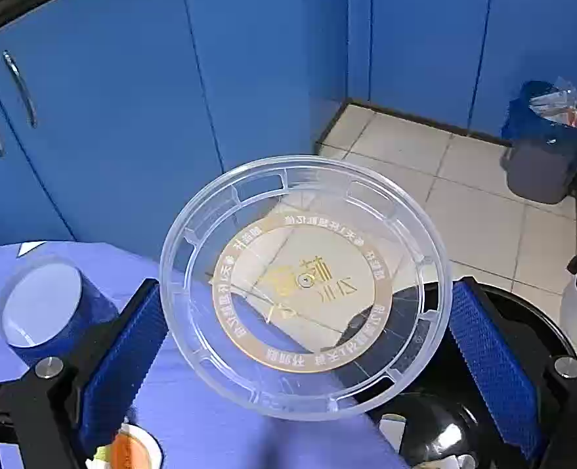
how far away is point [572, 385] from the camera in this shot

~6.4 cm.

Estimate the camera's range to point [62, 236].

~55.4 cm.

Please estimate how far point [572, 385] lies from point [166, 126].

~70.6 cm.

